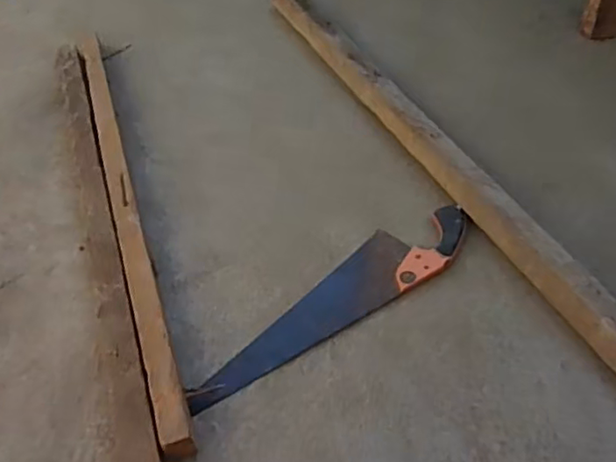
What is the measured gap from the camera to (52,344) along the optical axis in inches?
31.21

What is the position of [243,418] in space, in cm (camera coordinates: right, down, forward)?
(-7.6, 22.1, 70.4)

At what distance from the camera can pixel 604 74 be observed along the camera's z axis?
1.10 m

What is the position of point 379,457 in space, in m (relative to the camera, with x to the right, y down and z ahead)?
(0.080, 0.252, 0.663)

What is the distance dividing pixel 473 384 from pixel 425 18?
95.0 cm

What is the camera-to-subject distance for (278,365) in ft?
2.46

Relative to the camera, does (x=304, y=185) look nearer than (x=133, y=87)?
Yes

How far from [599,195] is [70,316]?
78.0 cm

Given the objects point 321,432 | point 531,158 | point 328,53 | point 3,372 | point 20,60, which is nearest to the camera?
point 321,432

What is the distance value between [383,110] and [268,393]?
1.720 ft

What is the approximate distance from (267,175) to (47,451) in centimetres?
54.8

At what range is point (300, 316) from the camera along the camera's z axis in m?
0.79

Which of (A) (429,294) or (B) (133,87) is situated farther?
(B) (133,87)

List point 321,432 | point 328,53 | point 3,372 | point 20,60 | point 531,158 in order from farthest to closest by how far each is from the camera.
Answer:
point 20,60, point 328,53, point 531,158, point 3,372, point 321,432

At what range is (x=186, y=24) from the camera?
135.0 centimetres

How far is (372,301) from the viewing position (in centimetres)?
80.0

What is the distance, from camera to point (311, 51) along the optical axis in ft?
4.04

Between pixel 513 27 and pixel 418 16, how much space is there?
23.5 cm

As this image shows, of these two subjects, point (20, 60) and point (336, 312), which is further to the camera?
point (20, 60)

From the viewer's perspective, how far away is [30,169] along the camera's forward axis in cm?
106.6

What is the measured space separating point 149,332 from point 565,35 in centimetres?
99.8

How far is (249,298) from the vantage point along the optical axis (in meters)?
0.83

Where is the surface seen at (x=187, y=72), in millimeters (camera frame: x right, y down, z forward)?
(-246, -326, 1234)
